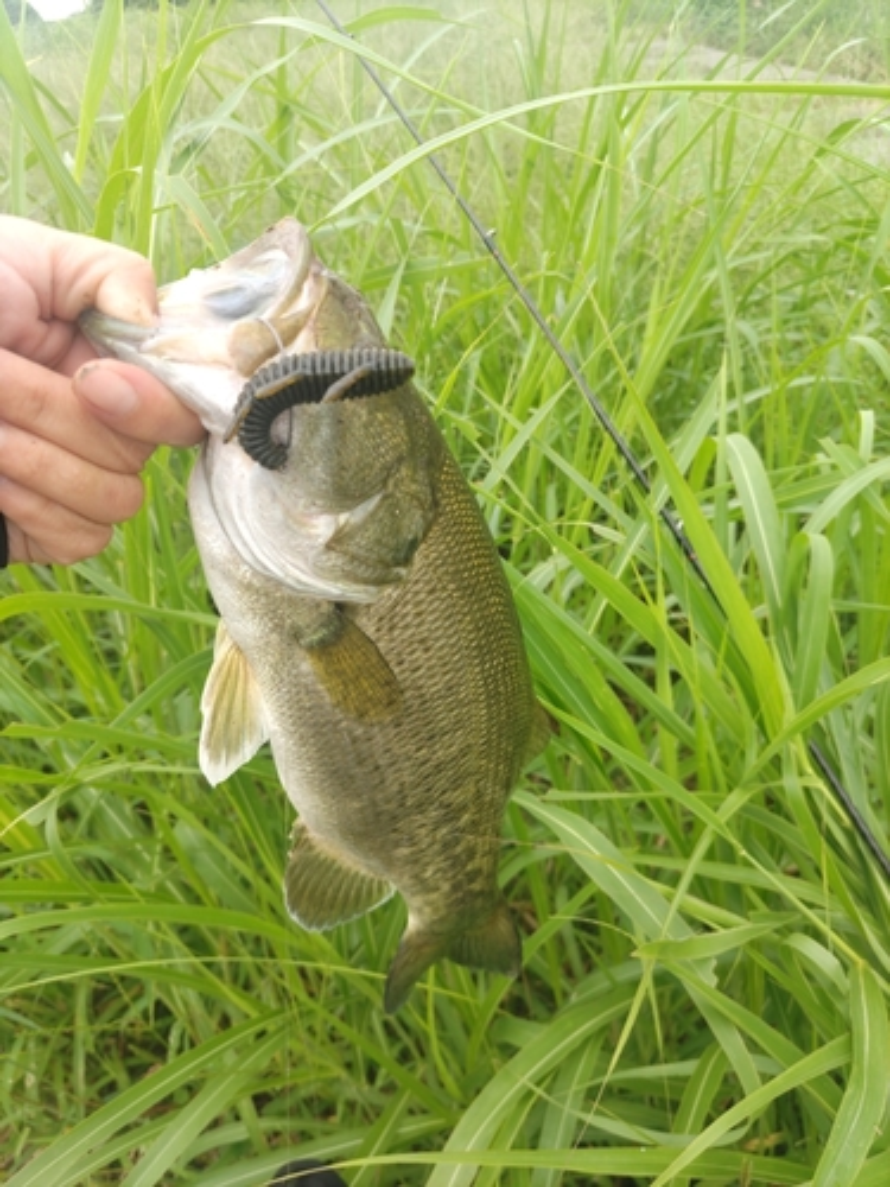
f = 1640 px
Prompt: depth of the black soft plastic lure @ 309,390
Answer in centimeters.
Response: 60.4

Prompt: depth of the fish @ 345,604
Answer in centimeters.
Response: 73.8

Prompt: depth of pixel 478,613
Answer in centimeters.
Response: 74.4

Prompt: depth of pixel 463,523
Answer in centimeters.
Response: 73.1

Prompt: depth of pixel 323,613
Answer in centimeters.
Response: 73.2

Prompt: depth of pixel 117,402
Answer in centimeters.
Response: 66.6

